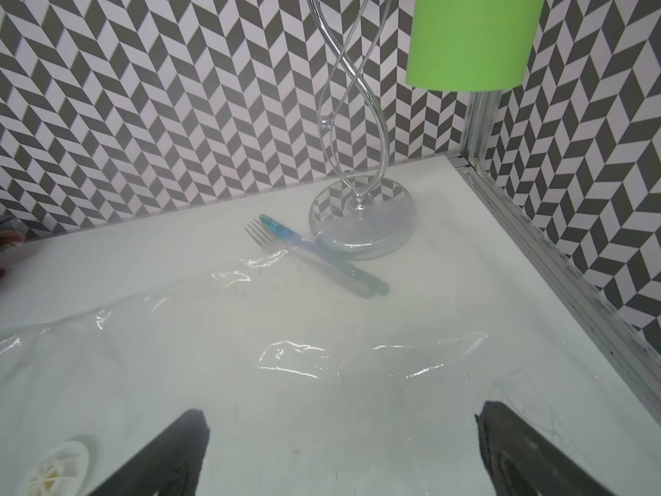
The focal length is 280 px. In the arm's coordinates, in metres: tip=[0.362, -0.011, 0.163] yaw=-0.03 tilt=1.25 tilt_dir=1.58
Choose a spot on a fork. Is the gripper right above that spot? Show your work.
Fork: pixel (266, 236)
Where the gripper would land: (335, 485)
Gap right in the image ≈ -0.085 m
Gap up in the image ≈ 0.266 m
Image right, in the arm's axes = (cos(yaw), sin(yaw)) = (cos(-0.03), sin(-0.03)) = (1.000, -0.030)
Image up, in the arm's axes = (-sin(yaw), cos(yaw)) = (0.030, 1.000)
Move = gap right × image right + gap up × image up = -0.085 × (1.000, -0.030) + 0.266 × (0.030, 1.000) = (-0.077, 0.269) m
Goal = tip + move = (0.362, -0.011) + (-0.077, 0.269) = (0.285, 0.258) m
Distance to move = √((-0.077)² + 0.269²) = 0.280 m
Lined up (within 0.02 m)? 0.280 ≥ 0.02, so no
